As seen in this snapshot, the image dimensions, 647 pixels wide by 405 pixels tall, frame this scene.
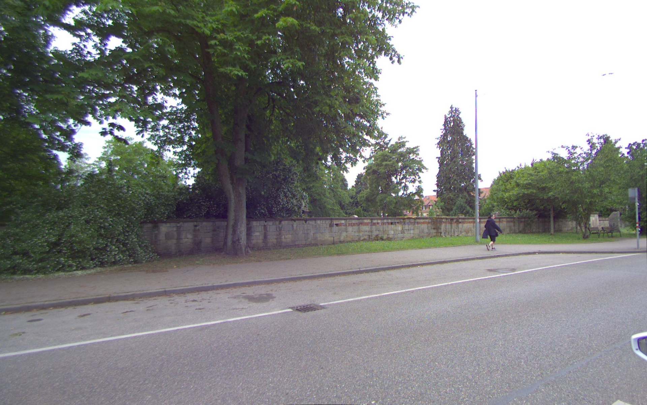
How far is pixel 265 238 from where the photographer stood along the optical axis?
48.8 feet

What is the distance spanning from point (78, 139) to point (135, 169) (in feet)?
140

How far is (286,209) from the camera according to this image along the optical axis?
54.4 ft

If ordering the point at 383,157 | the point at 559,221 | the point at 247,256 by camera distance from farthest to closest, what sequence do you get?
1. the point at 383,157
2. the point at 559,221
3. the point at 247,256

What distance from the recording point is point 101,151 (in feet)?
167

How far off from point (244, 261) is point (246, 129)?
184 inches

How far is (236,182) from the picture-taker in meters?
12.5

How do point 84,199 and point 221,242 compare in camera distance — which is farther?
point 221,242

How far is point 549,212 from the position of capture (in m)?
25.6

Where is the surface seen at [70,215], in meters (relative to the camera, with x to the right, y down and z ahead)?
(-7.15, 0.28, 9.28)

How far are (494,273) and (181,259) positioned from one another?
9.50 meters

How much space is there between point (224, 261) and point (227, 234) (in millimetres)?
1920

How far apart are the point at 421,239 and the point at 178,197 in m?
12.2

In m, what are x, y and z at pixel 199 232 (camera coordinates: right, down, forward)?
(-5.12, 1.08, 13.45)

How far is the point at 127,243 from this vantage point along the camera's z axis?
1027cm

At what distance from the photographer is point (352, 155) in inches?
563

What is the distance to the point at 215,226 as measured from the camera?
1380 centimetres

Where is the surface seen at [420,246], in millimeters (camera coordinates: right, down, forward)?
(4311, 1815, 15223)

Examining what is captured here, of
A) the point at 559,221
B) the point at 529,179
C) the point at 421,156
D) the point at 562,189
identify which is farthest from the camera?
the point at 421,156

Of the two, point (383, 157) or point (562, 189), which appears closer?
point (562, 189)

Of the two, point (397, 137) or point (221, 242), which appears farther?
point (397, 137)

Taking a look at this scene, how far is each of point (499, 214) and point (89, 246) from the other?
1029 inches

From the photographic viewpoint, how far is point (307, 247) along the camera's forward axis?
14.0m
